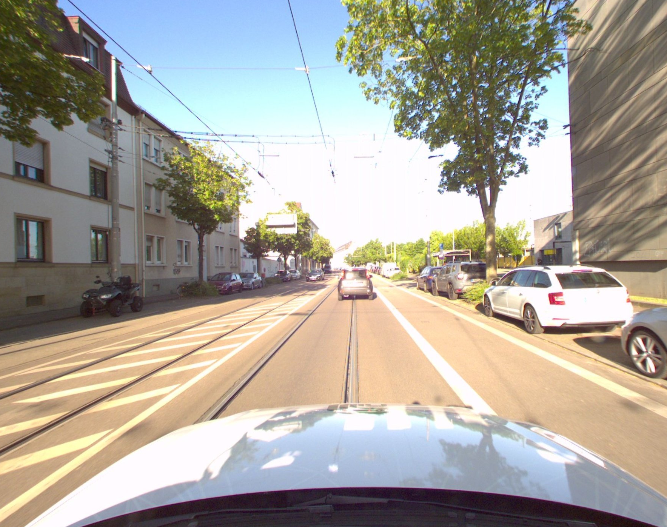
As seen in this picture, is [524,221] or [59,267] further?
[524,221]

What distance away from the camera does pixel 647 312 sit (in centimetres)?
470

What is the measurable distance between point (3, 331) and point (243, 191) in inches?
528

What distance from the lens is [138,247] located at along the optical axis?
21201 millimetres

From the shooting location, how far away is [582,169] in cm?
1405

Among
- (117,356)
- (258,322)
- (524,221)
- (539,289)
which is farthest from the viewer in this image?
(524,221)

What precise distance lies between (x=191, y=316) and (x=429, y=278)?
1236 centimetres

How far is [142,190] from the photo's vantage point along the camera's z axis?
2153 centimetres

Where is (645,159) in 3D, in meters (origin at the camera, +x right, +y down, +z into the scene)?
(9.78, -3.21, 10.93)

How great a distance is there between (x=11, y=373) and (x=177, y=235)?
20.7 metres

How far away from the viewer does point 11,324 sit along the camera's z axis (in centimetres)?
1185

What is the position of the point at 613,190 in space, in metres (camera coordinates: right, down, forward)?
(9.86, -2.51, 12.33)

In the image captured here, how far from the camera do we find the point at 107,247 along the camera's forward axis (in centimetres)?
1887

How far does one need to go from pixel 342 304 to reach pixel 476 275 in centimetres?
558

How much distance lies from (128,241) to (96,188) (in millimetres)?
3108

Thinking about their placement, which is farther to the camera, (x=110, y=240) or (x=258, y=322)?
(x=110, y=240)

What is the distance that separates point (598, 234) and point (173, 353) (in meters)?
14.6

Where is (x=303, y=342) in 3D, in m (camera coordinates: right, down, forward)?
(-0.58, 1.60, 7.54)

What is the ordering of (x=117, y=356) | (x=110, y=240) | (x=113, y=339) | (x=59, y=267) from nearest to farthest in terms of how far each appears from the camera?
(x=117, y=356) < (x=113, y=339) < (x=59, y=267) < (x=110, y=240)

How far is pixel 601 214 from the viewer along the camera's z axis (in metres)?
13.0

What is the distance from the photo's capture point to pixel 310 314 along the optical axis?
39.9 feet

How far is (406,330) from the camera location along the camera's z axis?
8.52 meters

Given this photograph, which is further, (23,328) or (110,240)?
(110,240)
